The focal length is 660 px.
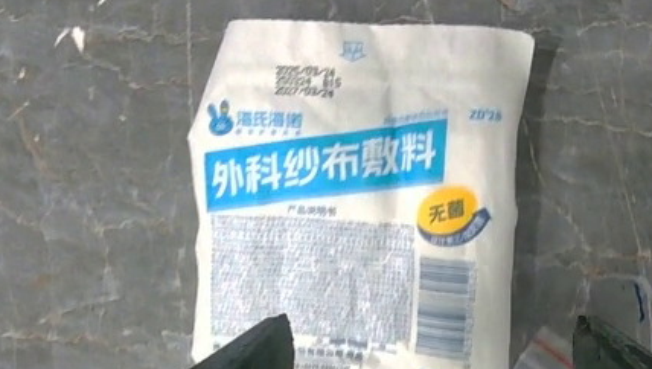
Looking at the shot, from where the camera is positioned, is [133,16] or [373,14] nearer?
[373,14]

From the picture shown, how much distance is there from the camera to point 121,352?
241 mm

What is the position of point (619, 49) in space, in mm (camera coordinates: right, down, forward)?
(81, -38, 176)

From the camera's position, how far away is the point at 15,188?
25.7 centimetres

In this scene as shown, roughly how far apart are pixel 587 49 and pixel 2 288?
0.722ft

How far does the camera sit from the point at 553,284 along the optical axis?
0.182 meters

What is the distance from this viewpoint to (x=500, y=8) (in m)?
0.189

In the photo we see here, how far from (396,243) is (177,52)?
101 mm

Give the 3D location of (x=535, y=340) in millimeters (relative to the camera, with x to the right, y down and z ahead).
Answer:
(58, 43, 174)

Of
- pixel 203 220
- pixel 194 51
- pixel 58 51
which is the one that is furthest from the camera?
pixel 58 51

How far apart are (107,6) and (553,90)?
0.150m

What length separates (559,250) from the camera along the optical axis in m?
0.181

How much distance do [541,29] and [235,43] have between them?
86 mm

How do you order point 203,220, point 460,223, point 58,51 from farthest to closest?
point 58,51
point 203,220
point 460,223

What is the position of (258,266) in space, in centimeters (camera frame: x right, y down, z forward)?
(-1.9, 2.4, 19.5)

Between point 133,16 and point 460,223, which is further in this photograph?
point 133,16

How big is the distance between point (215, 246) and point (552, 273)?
0.323 ft

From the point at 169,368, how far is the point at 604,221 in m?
0.153

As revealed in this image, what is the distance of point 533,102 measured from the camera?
0.185 meters

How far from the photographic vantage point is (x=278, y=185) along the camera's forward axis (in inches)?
7.50

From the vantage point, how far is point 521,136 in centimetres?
18.6

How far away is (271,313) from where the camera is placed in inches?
7.74
